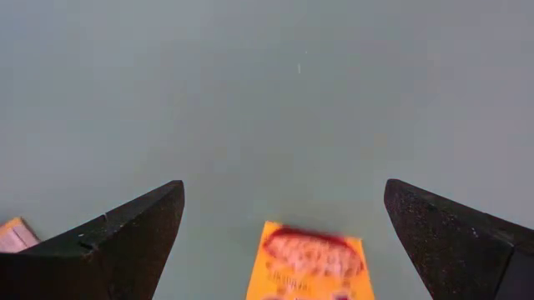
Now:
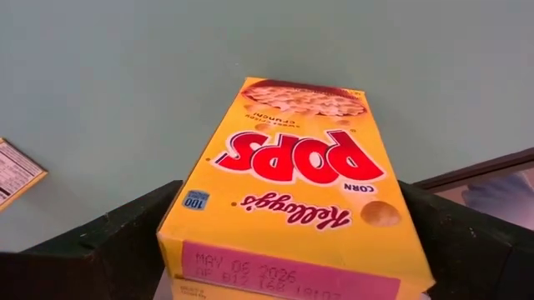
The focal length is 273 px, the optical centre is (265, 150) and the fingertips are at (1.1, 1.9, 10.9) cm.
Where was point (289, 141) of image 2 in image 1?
out of view
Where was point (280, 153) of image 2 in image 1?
out of view
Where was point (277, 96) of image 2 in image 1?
[291, 249]
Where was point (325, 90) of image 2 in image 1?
[329, 238]
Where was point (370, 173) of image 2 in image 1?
out of view
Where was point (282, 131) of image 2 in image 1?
[297, 295]
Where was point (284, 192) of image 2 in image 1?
out of view
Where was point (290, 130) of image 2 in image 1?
[303, 294]
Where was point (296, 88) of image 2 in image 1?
[306, 237]
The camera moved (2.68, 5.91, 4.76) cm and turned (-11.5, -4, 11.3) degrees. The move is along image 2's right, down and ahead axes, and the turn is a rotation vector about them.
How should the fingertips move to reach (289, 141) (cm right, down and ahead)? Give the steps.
Match in image 1: out of view, so can't triangulate
Depth by eye ≈ 10.9 cm
Right of the camera = (x - centre x) × depth / focal length = (289 - 265) × 10.9 / 273 = 1.0 cm
Down from the camera = (y - centre y) × depth / focal length = (141 - 150) × 10.9 / 273 = -0.4 cm
Offset = (right, down, depth) - fingertips = (1.0, -0.4, 10.9) - (1.1, 1.9, 10.9) = (-0.1, -2.3, 0.0) cm
If I closed now, would that point be between the fingertips? no
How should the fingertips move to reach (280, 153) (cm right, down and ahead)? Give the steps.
Match in image 1: out of view, so can't triangulate
Depth by eye ≈ 10.1 cm
Right of the camera = (x - centre x) × depth / focal length = (280 - 265) × 10.1 / 273 = 0.6 cm
Down from the camera = (y - centre y) × depth / focal length = (153 - 150) × 10.1 / 273 = 0.1 cm
Offset = (right, down, depth) - fingertips = (0.6, 0.1, 10.1) - (1.1, 1.9, 10.9) = (-0.5, -1.8, -0.8) cm
If I closed now, would that point be between the fingertips? no
